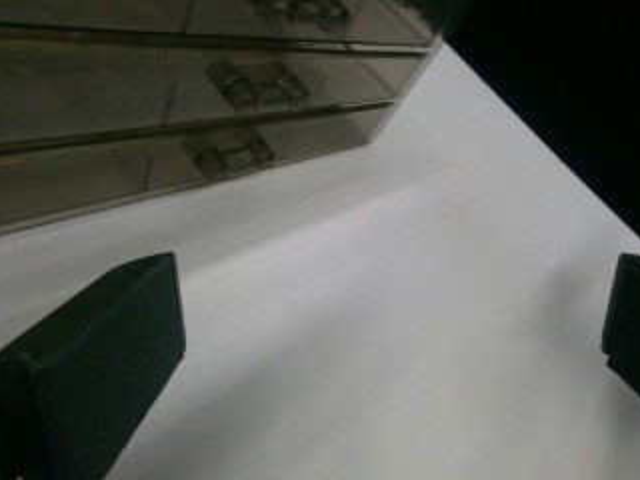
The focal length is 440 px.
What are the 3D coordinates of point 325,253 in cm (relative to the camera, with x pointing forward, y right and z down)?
(20.7, 0.3, 0.6)

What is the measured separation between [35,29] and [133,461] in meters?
0.113

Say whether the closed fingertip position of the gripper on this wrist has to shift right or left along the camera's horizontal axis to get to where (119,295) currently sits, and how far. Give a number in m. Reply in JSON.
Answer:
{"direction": "left", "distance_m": 0.051}

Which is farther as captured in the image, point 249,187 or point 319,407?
point 249,187

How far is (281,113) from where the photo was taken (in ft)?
0.615

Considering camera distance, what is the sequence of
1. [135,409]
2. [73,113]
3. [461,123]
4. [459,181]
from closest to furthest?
[135,409] < [73,113] < [459,181] < [461,123]

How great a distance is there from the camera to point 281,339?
170 mm

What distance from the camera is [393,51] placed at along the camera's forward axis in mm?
204

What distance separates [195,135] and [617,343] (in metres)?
0.146

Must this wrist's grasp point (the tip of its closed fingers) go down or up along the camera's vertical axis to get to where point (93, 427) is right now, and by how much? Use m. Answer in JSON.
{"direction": "down", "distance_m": 0.019}

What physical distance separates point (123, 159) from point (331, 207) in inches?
4.16

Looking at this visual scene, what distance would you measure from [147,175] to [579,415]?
0.798 feet

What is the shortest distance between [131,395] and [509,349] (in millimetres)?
208

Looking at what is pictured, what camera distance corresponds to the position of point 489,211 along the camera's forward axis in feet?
1.000

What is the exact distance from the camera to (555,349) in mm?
248

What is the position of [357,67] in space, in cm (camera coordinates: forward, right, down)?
(19.4, 1.7, -7.8)

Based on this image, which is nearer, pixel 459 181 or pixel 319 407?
pixel 319 407

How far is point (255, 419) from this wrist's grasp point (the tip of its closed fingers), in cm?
7.5

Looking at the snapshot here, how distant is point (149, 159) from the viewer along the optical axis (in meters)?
0.159

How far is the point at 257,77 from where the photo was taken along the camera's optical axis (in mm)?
159

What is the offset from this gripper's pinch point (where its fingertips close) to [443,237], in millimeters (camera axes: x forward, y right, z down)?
(148, 57, -9)

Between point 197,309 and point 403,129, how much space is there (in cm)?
21.4

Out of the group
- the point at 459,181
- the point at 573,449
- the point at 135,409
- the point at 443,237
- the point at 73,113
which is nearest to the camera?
the point at 135,409

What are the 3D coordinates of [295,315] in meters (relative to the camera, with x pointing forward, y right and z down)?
(0.180, -0.010, 0.031)

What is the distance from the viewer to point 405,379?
0.186 m

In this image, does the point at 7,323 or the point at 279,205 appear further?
the point at 279,205

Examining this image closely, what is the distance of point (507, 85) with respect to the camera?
47.1 cm
